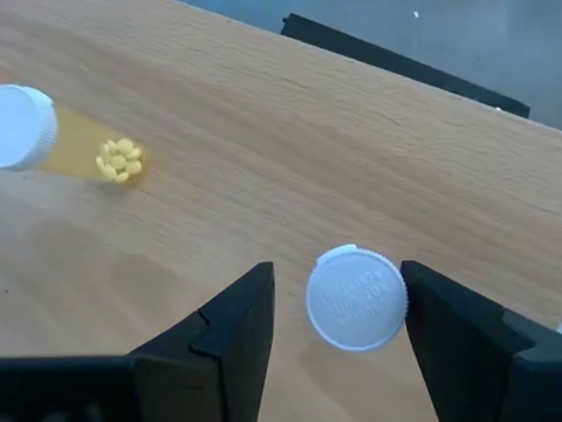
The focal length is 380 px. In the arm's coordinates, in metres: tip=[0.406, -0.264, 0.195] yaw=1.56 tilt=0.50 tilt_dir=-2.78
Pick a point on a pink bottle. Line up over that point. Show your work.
Pink bottle: pixel (358, 298)
Spot straight below the gripper: (344, 276)
Offset right in the image ~ 0.005 m
Offset up in the image ~ -0.005 m
Image right, in the arm's axes = (cos(yaw), sin(yaw)) = (cos(1.56), sin(1.56)) = (0.011, 1.000)
Image up, in the arm's axes = (-sin(yaw), cos(yaw)) = (-1.000, 0.011)
Move = offset right * image right + offset up * image up = 0.005 * (0.011, 1.000) + (-0.005) * (-1.000, 0.011) = (0.005, 0.005) m
New position = tip + move = (0.406, -0.264) + (0.005, 0.005) = (0.411, -0.259) m
Distance to move = sqrt(0.005**2 + 0.005**2) = 0.007 m
Lined up before the move (within 0.02 m)? 0.007 < 0.02, so yes
